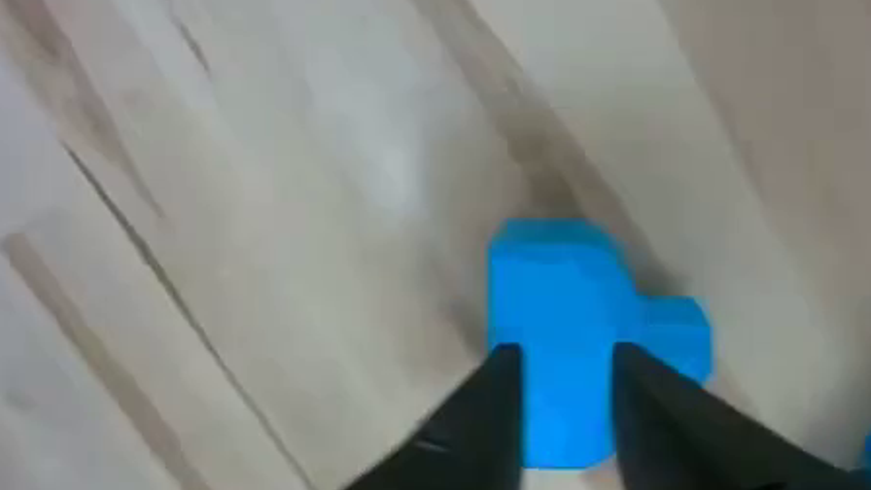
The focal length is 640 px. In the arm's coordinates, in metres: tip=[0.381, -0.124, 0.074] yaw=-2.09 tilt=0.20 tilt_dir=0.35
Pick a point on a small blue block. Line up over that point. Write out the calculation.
Small blue block: pixel (558, 329)
Spot straight below the gripper: (591, 315)
Gap right in the picture ≈ -0.007 m
Gap up in the picture ≈ -0.003 m
Picture right, in the arm's axes = (cos(yaw), sin(yaw)) = (cos(-2.09), sin(-2.09)) = (-0.496, -0.868)
Picture up, in the arm's axes = (-sin(yaw), cos(yaw)) = (0.868, -0.496)
Move = gap right × picture right + gap up × picture up = -0.007 × (-0.496, -0.868) + (-0.003) × (0.868, -0.496) = (0.001, 0.008) m
Goal = tip + move = (0.381, -0.124) + (0.001, 0.008) = (0.382, -0.116) m
Length of the move = √(0.001² + 0.008²) = 0.008 m
Lined up before the move (within 0.02 m)? 0.008 < 0.02, so yes
